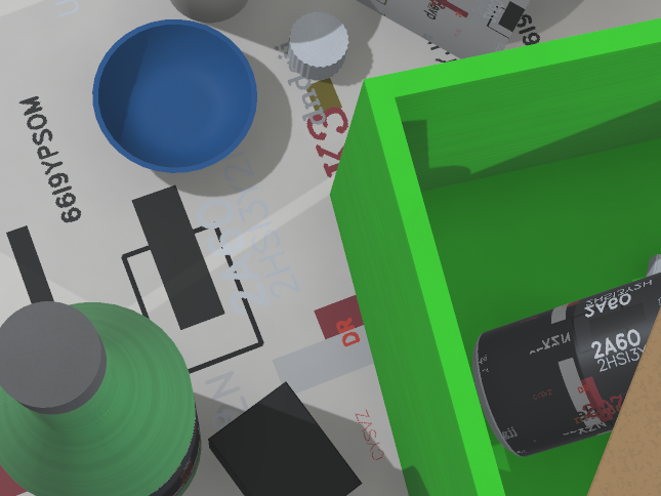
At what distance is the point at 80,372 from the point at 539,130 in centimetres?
33.8

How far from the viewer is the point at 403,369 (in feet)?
1.893

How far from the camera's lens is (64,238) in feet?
2.171

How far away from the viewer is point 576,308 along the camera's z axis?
0.599 metres

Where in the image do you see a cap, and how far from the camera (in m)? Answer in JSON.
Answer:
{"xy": [318, 45], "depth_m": 0.680}

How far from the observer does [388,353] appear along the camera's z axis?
1.988 ft

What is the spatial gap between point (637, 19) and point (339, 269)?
23.3cm

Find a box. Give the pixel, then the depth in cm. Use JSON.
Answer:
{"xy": [283, 463], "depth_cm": 59.0}

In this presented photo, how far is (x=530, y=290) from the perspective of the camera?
673 mm

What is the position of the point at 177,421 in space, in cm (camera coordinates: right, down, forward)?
(-5.5, 6.3, 45.0)

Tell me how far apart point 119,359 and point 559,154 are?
13.37 inches

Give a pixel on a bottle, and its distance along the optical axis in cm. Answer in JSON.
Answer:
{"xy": [92, 409], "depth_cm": 38.0}

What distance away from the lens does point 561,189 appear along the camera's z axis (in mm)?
689

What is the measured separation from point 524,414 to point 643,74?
170mm

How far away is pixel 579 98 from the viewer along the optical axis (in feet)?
1.917

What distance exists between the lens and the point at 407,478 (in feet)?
2.086

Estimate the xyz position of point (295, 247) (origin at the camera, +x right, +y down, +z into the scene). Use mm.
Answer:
(-19, 0, 671)

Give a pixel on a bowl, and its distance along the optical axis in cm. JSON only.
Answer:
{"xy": [174, 95], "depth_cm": 68.2}
